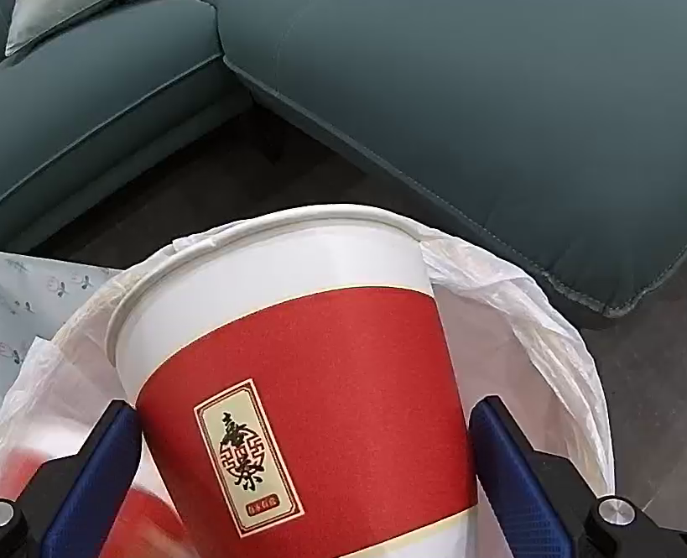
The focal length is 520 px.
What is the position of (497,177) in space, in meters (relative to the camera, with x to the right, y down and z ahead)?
(0.128, -0.083, 0.412)

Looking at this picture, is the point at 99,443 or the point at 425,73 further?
the point at 425,73

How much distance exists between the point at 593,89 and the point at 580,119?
3.9 cm

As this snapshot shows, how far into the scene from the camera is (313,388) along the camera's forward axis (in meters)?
0.091

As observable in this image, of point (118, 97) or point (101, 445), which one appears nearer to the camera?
point (101, 445)

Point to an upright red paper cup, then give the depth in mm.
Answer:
(304, 422), 89 mm

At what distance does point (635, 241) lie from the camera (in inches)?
13.57

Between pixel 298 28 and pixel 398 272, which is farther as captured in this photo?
pixel 298 28

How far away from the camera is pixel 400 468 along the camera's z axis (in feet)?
0.288

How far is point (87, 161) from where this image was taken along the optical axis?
77.0 centimetres

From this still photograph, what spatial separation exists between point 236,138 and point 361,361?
45.16 inches

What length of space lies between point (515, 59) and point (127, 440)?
0.445m

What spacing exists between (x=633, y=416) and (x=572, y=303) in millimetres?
323

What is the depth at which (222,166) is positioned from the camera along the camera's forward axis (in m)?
1.111

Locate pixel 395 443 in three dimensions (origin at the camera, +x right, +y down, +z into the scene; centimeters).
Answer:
(1.0, 2.9, 9.0)

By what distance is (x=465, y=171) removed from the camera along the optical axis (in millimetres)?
437

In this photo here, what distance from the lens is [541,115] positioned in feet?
1.275

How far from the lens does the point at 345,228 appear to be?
10.8cm
